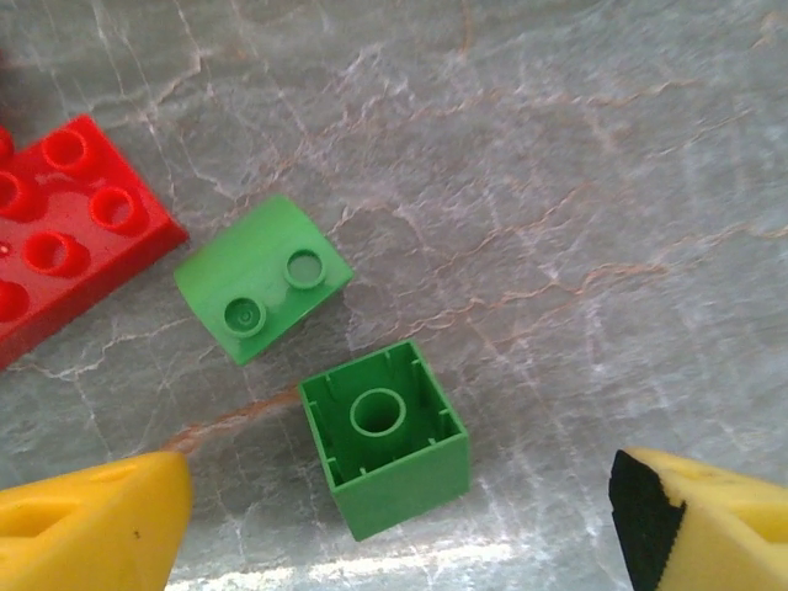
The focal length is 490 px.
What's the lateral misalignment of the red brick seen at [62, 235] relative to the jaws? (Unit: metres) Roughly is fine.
Roughly 0.07 m to the left.
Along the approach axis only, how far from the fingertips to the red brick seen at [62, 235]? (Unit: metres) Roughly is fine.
That'd be 0.03 m.
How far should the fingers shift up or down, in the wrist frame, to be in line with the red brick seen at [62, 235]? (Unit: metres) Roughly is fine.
Roughly 0.04 m up.
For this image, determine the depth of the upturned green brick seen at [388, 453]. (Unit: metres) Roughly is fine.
Approximately 0.11 m.
